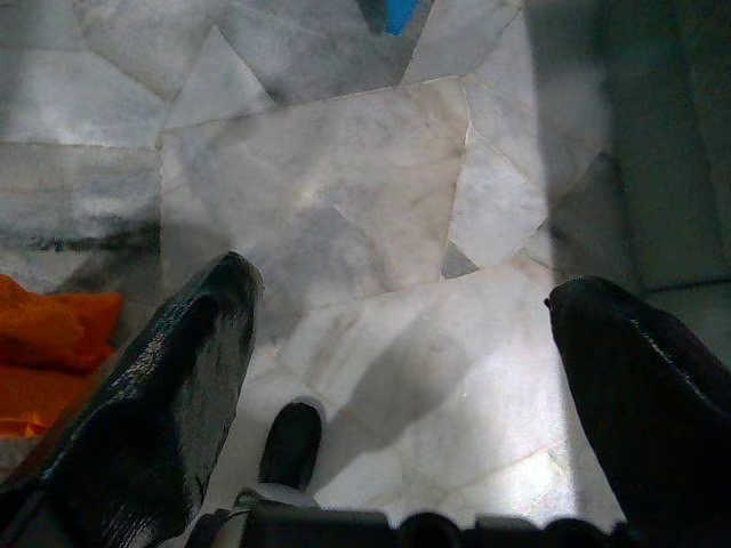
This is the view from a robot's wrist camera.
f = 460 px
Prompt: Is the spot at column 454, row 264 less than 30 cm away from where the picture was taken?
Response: No.

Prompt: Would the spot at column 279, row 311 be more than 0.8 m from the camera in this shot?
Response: No.

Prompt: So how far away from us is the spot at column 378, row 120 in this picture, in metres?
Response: Somewhere near 0.676 m.

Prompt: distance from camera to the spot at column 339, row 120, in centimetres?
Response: Estimated at 67.2 cm.

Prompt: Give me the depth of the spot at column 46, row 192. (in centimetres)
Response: Depth: 62.7 cm.

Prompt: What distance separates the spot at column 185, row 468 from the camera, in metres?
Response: 0.070 m or so.

